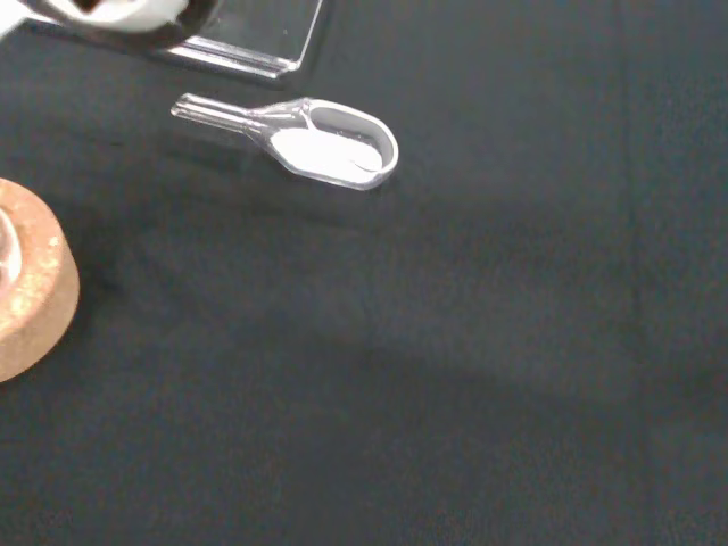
> Check if the spot at pixel x=553, y=390 is closer to camera than the spot at pixel x=650, y=184.
Yes
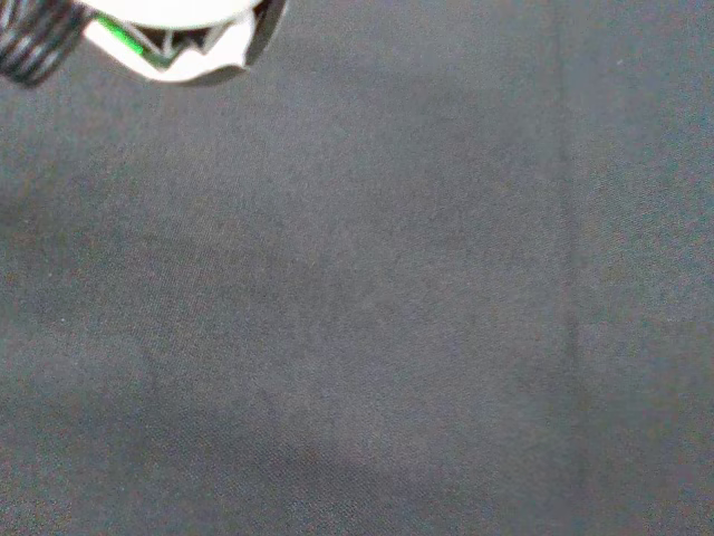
> Check if the spot at pixel x=166, y=95 is closer to camera than the spot at pixel x=34, y=309.
No
